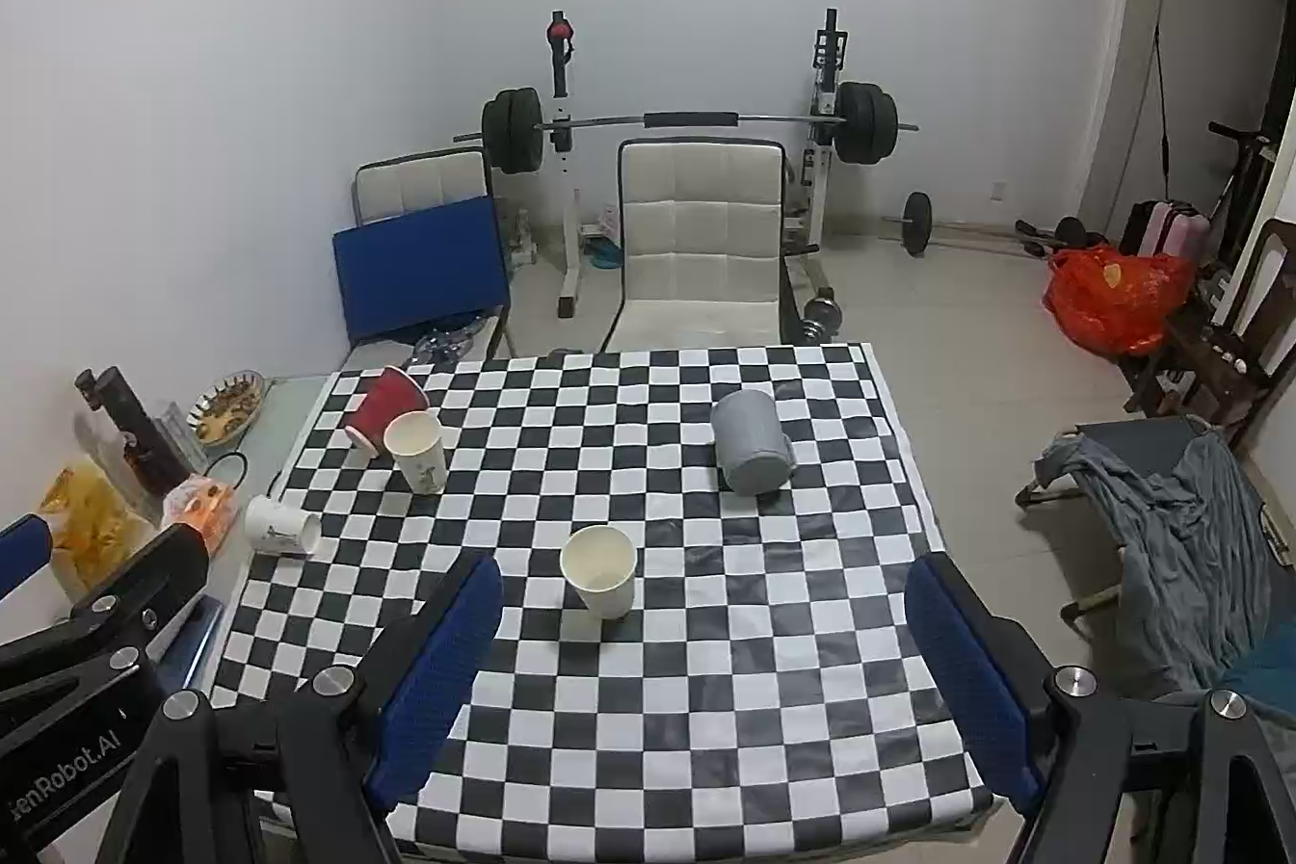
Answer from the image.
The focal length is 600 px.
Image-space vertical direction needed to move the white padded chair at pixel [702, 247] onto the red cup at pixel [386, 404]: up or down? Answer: Down
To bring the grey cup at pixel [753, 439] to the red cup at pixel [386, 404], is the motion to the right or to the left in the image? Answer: Left
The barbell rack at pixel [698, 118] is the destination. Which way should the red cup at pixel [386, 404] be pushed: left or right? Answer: Right
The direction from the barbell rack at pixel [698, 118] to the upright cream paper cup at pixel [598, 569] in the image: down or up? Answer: Down
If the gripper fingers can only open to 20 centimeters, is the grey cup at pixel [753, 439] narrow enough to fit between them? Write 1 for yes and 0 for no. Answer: 1
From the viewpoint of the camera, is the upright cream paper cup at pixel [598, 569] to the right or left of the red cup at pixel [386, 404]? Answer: Right
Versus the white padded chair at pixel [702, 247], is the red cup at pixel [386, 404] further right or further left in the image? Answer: Left
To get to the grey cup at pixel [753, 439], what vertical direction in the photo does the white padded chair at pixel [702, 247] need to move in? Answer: Down
